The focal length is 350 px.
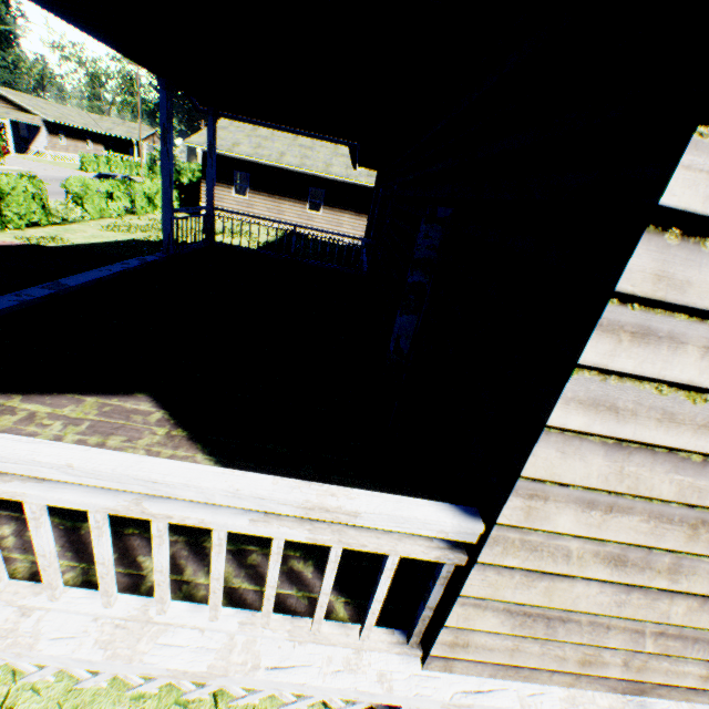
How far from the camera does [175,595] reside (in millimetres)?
1996

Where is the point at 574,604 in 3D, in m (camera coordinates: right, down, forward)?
(1.00, 1.13, 1.61)

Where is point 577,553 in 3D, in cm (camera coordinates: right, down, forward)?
(92, 82, 147)

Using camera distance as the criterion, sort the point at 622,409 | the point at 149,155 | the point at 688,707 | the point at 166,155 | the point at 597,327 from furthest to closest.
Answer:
1. the point at 149,155
2. the point at 166,155
3. the point at 688,707
4. the point at 622,409
5. the point at 597,327

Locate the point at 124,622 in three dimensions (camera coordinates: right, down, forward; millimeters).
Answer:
(-1148, 1336, 1771)

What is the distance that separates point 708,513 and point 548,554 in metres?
0.61

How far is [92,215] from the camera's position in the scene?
56.4ft

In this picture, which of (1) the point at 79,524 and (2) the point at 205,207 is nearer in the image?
(1) the point at 79,524

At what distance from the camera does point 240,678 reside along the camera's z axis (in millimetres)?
1683

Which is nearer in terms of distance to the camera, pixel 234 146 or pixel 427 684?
pixel 427 684

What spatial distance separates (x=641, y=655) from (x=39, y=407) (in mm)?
4533

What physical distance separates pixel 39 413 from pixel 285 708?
295cm

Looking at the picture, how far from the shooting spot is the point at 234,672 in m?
1.68

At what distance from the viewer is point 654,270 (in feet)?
3.26

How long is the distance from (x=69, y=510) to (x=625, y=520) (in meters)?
3.10

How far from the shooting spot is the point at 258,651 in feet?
5.81

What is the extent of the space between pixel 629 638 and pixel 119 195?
2400 cm

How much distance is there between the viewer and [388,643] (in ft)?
6.16

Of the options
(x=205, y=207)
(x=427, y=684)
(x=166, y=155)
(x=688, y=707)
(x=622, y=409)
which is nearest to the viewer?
(x=622, y=409)

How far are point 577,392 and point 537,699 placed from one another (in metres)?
1.79

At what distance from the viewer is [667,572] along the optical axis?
151 centimetres

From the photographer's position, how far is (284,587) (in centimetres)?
215

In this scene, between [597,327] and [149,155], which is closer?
[597,327]
